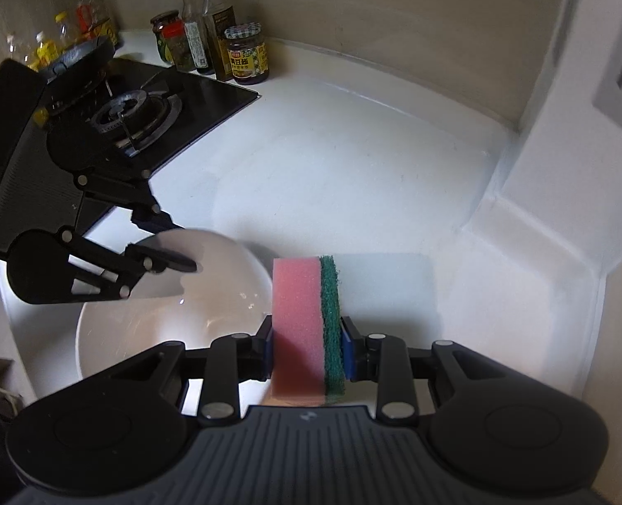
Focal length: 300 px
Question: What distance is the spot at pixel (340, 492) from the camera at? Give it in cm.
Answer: 3.8 cm

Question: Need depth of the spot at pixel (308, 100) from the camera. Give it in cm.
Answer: 39.6 cm

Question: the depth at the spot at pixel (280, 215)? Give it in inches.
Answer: 11.7 in

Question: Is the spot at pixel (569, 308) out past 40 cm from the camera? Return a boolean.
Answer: false

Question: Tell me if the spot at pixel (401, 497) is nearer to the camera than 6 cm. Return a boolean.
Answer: true

